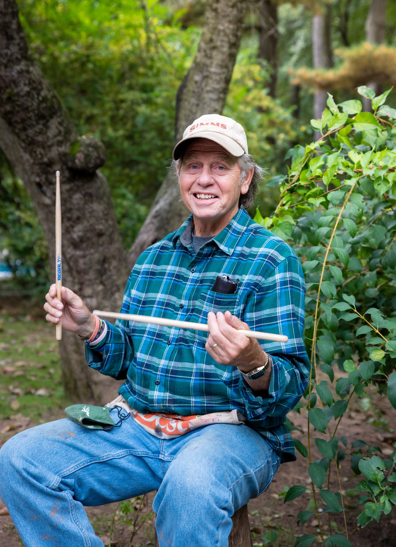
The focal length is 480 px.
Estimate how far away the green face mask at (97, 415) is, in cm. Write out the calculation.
Endpoints: (64, 411), (129, 416)
True size: about 24.2 cm
Size in the image = sqrt((129 - 64)^2 + (416 - 411)^2) = 65 px
Distance from the camera = focal length * true size / size in the image = 480 * 24.2 / 65 = 178.7 cm
